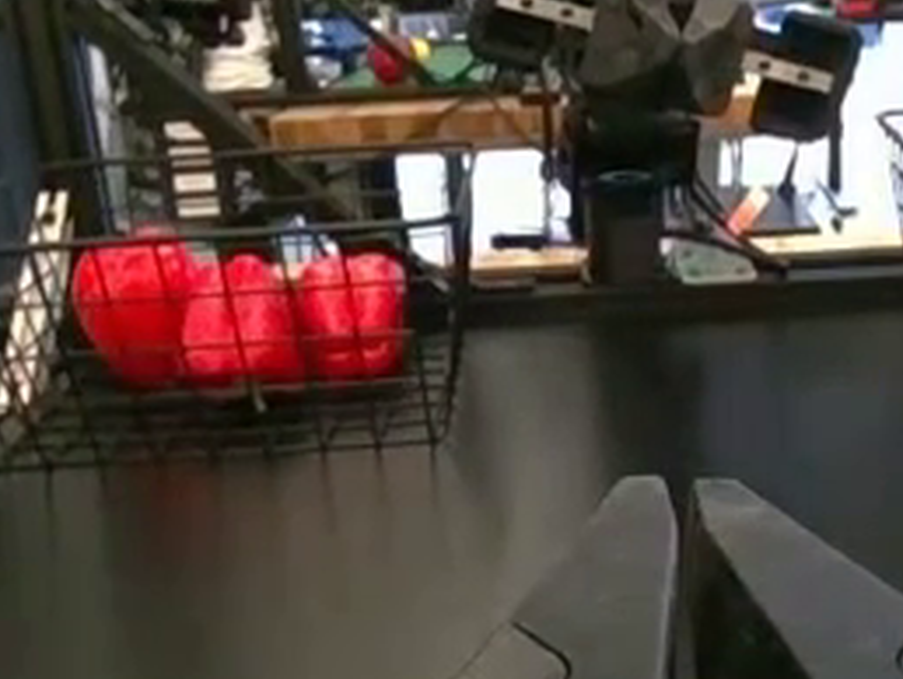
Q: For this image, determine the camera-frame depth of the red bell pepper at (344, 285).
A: Approx. 67.7 centimeters
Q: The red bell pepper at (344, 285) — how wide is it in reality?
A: Approx. 6.0 centimeters
